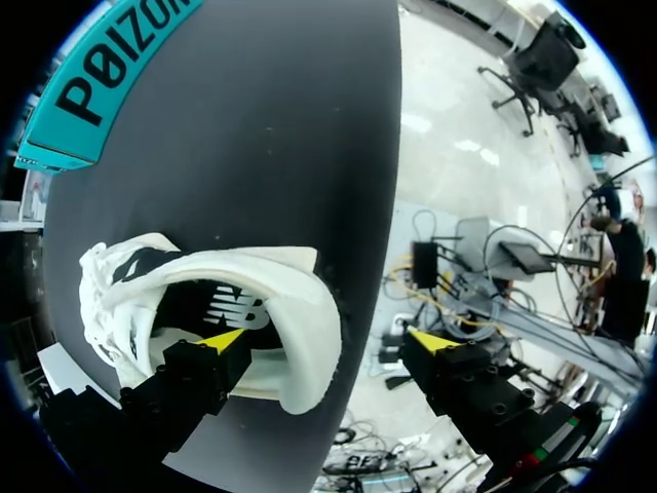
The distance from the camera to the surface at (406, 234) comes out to 863mm.
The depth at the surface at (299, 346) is 81mm.
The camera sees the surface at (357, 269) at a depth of 184mm.
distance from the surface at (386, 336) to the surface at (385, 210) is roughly 796mm
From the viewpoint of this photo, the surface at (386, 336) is 849mm away.
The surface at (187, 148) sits 165mm from the camera.
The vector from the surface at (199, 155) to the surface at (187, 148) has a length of 21mm.
